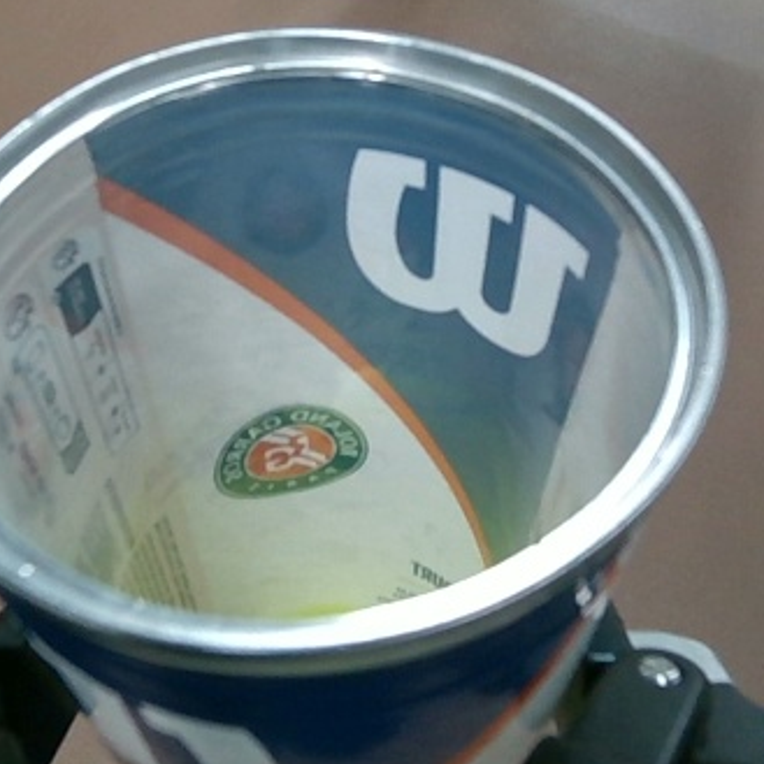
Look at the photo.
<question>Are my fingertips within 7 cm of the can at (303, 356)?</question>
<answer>Yes.</answer>
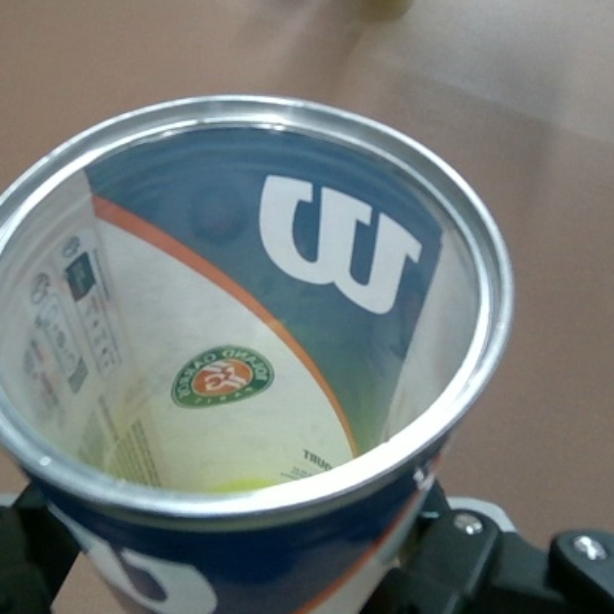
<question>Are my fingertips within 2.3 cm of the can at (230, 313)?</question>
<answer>No.</answer>
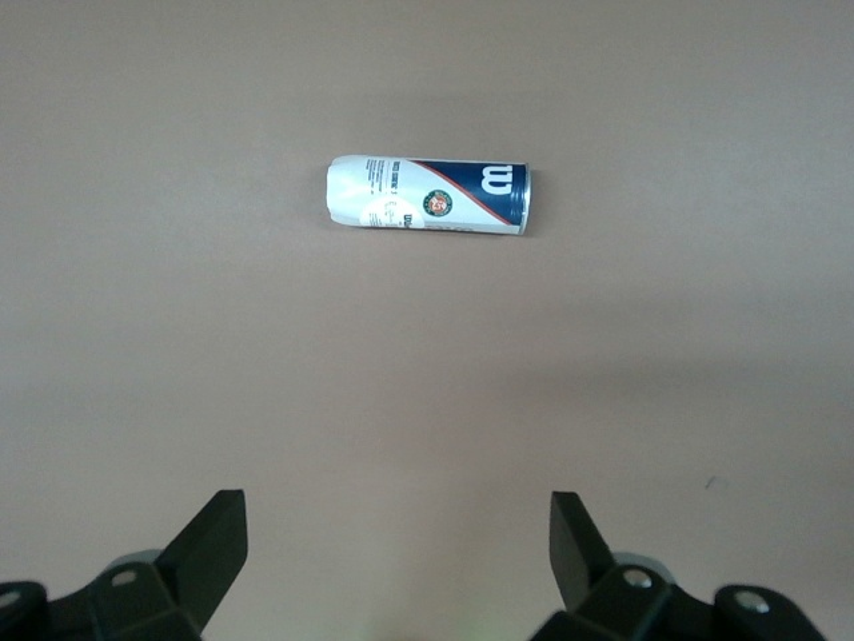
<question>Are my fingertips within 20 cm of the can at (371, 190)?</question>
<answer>No.</answer>
